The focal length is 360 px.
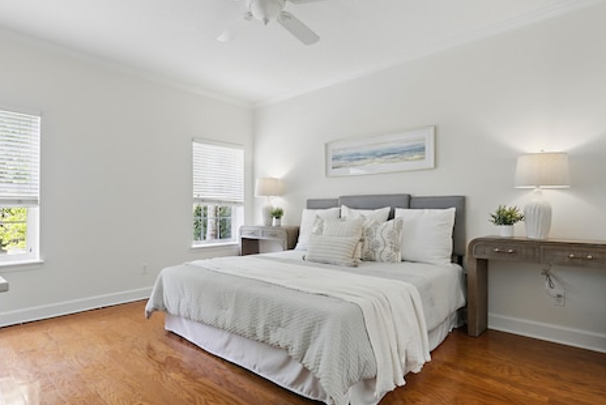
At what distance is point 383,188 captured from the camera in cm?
408

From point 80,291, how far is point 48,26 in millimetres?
2556

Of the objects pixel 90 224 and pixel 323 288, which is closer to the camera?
pixel 323 288

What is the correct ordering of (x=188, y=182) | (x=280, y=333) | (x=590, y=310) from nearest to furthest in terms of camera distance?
(x=280, y=333), (x=590, y=310), (x=188, y=182)

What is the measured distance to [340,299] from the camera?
199 cm

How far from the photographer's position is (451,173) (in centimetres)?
360

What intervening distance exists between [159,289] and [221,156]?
2.55m

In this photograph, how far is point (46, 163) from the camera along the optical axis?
3418 mm

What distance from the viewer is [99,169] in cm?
379

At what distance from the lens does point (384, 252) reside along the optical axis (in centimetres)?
330

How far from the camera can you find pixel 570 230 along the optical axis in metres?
2.97

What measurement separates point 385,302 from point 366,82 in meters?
2.93

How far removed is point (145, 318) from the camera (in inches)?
127

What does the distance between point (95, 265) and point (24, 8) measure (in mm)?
2439

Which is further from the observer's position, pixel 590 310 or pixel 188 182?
pixel 188 182

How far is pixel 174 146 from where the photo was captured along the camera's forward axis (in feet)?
14.7

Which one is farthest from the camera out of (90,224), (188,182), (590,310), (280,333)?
(188,182)

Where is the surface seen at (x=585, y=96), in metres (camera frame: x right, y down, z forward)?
(2.22, -0.83, 2.94)

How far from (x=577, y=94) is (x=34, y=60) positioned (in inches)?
190

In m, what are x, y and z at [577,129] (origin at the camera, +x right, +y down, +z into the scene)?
(2.18, -0.57, 2.96)

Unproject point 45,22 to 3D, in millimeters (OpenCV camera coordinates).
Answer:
(-2269, -1573, 3071)

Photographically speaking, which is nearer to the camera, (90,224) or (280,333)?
(280,333)

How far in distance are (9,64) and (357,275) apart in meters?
3.65
